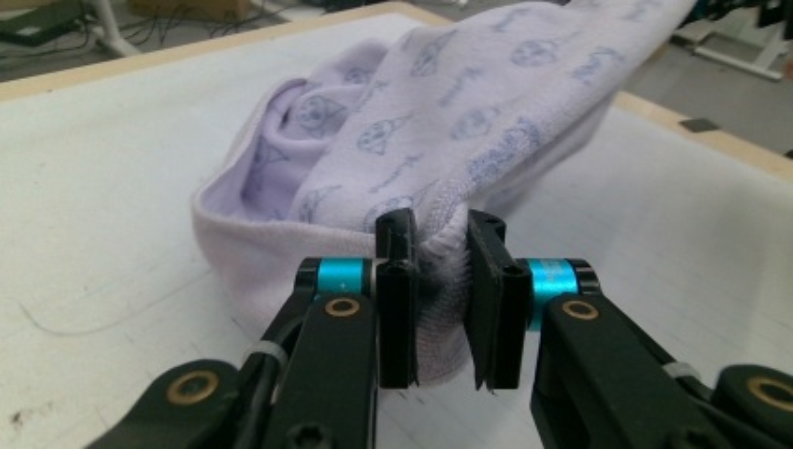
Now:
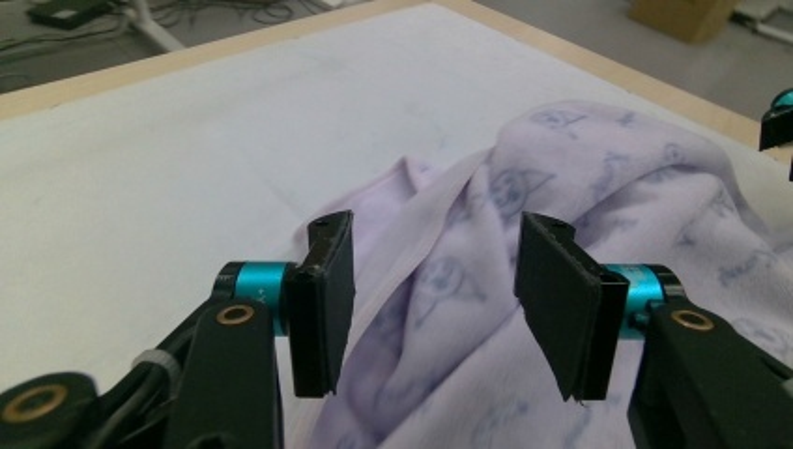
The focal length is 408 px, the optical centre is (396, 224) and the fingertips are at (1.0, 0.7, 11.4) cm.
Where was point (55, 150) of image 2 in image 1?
[56, 124]
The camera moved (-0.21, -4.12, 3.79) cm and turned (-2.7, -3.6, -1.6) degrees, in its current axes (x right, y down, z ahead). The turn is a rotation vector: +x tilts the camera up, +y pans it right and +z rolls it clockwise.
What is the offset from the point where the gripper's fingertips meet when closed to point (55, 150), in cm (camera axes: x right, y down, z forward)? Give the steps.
Match in image 1: (56, 124)
Lens distortion: small
With the camera's turn undone = (56, 124) rotated by (2.7, 3.6, 1.6) degrees = (96, 100)
Disparity in y = 100 - 150 = -50 px
Pixels from centre = 100 - 224 = -124 px
Depth = (focal length * move down - pixels from centre * move ahead) / disparity = (408 * (-4.12) - (-124) * 3.79) / (-50) = (-1680.96 - (-469.96)) / (-50) = -1211 / (-50) = 24.2 cm
Right of the camera ≈ -20.5 cm
Down from the camera ≈ -4.4 cm
Offset = (right, down, depth) - fingertips = (-20.5, -4.4, 24.2) - (1.0, 0.7, 11.4) = (-21.5, -5.1, 12.8) cm
Is that point where the fingertips would close? no
